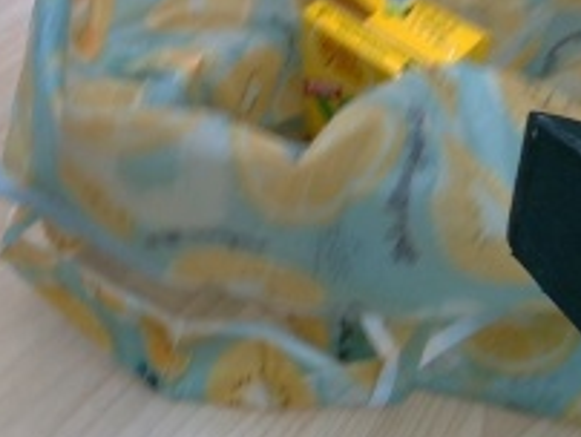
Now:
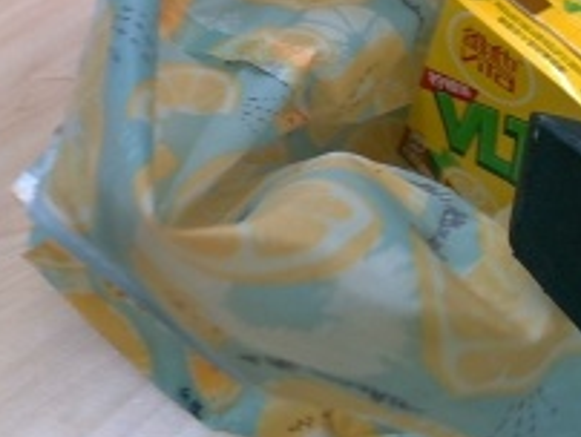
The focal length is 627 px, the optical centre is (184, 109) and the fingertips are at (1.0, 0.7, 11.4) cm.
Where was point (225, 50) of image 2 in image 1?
[135, 65]
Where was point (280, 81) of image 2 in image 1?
[175, 83]
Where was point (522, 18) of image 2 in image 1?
[355, 23]
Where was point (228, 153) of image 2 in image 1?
[141, 139]
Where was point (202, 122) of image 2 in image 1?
[118, 117]
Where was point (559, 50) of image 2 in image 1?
[382, 41]
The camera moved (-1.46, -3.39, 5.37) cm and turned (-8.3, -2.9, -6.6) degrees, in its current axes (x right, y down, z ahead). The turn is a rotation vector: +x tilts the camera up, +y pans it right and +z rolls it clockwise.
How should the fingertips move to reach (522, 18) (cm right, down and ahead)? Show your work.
In image 1: (355, 23)
Lens distortion: small
Without the rotation = (355, 23) rotated by (8.3, 2.9, 6.6) degrees = (410, -51)
Parallax in x = 410 - 522 = -112 px
Pixels from centre = 410 - 184 = 226 px
Depth = (focal length × move right - pixels from centre × move ahead) / parallax = (627 × (-1.46) - 226 × 5.37) / (-112) = (-915.42 - 1213.62) / (-112) = -2129.04 / (-112) = 19.0 cm
Right of the camera = (x - centre x) × depth / focal length = (522 - 184) × 19.0 / 627 = 10.2 cm
Down from the camera = (y - centre y) × depth / focal length = (18 - 109) × 19.0 / 627 = -2.8 cm
From the fingertips = (right, down, depth) - fingertips = (10.2, -2.8, 19.0) - (1.0, 0.7, 11.4) = (9.2, -3.5, 7.6) cm
Is that point where the fingertips would close? no
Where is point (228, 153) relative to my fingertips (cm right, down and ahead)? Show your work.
In image 1: (141, 139)
Lens distortion: small
Without the rotation = (141, 139) rotated by (8.3, 2.9, 6.6) degrees = (175, 45)
Parallax in y = 45 - 153 = -108 px
Pixels from centre = 45 - 109 = -64 px
Depth = (focal length × move down - pixels from centre × move ahead) / parallax = (627 × (-3.39) - (-64) × 5.37) / (-108) = (-2125.53 - (-343.68)) / (-108) = -1781.85 / (-108) = 16.5 cm
Right of the camera = (x - centre x) × depth / focal length = (228 - 184) × 16.5 / 627 = 1.2 cm
Down from the camera = (y - centre y) × depth / focal length = (153 - 109) × 16.5 / 627 = 1.2 cm
From the fingertips = (right, down, depth) - fingertips = (1.2, 1.2, 16.5) - (1.0, 0.7, 11.4) = (0.2, 0.5, 5.1) cm
Is that point where the fingertips would close? no
